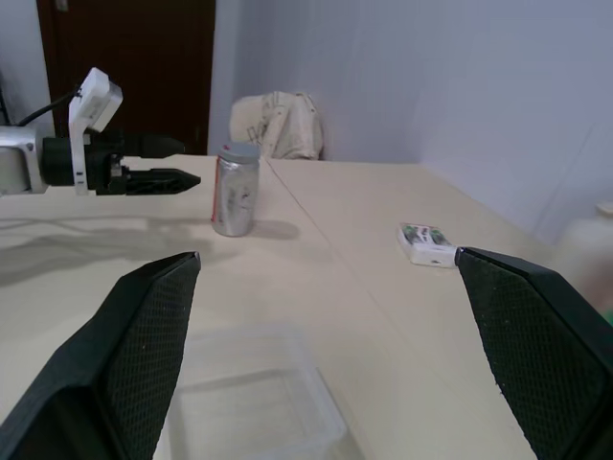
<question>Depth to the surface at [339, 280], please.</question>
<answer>approx. 45 cm</answer>
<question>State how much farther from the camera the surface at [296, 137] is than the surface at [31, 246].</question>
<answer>approx. 94 cm</answer>
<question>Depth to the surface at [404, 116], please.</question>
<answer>approx. 96 cm</answer>
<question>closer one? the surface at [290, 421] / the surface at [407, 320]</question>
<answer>the surface at [290, 421]</answer>
